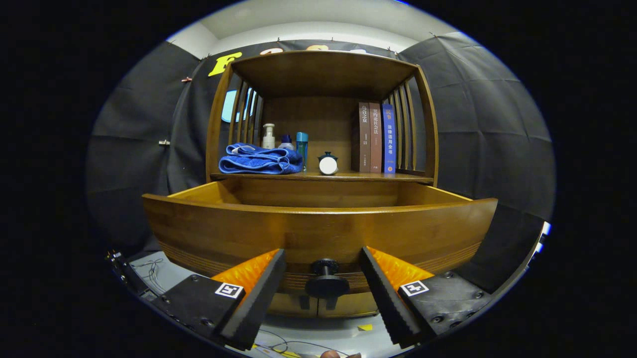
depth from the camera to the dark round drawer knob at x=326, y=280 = 4.1 inches
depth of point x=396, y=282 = 3.0 inches
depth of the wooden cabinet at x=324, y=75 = 16.7 inches
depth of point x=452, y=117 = 25.2 inches
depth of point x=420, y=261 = 5.8 inches
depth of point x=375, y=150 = 19.6 inches
